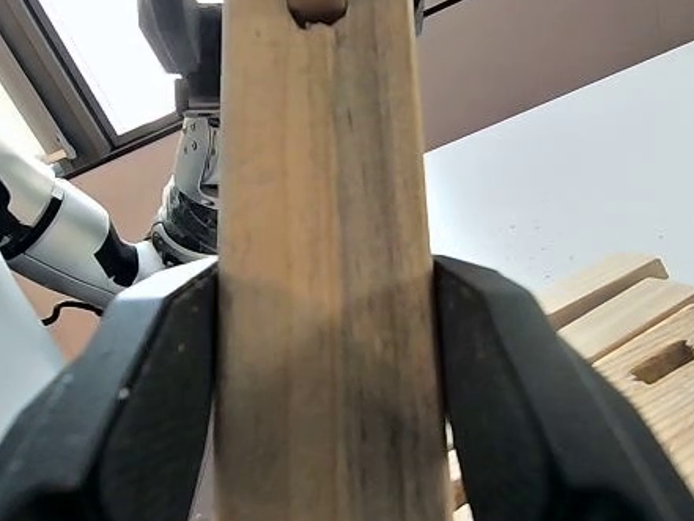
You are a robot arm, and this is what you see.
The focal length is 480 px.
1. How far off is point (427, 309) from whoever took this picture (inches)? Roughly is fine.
3 inches
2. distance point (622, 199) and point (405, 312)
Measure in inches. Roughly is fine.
17 inches
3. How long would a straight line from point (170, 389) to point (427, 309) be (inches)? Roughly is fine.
2 inches
